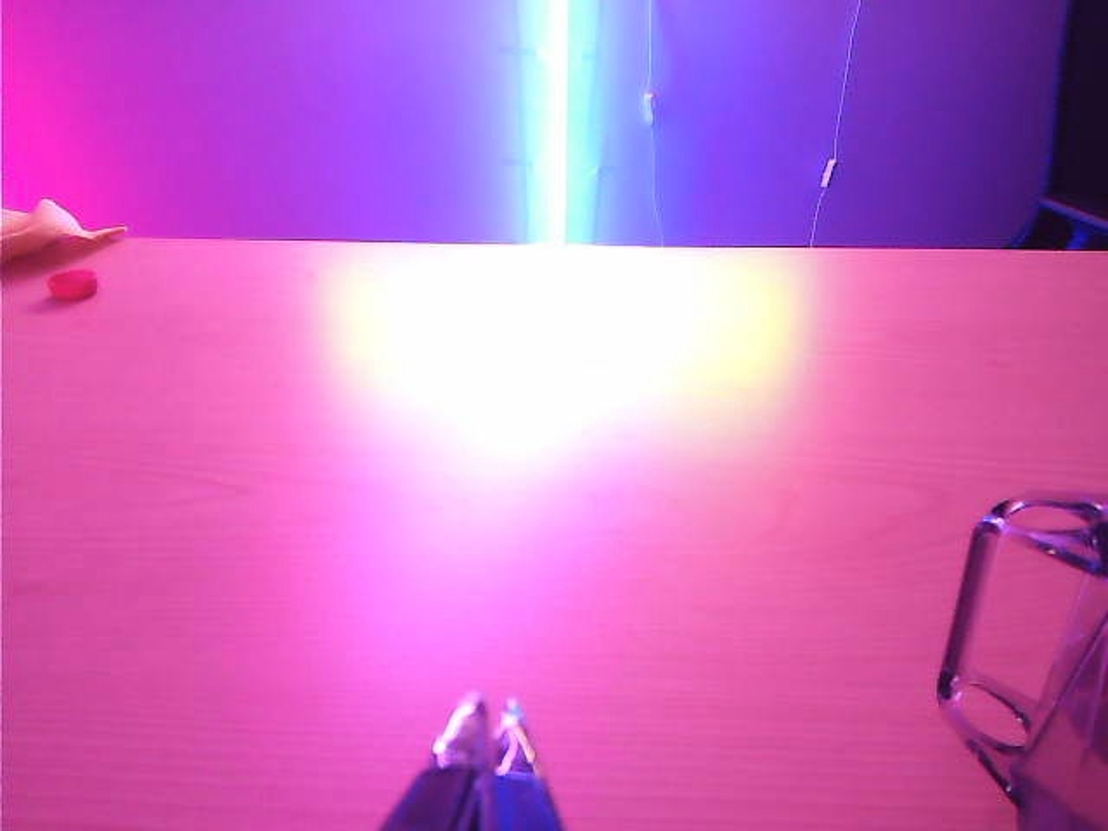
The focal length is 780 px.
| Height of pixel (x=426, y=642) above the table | 0.0 inches. |
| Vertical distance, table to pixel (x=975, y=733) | 1.1 inches. |
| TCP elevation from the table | 5.8 inches. |
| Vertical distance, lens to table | 8.9 inches. |
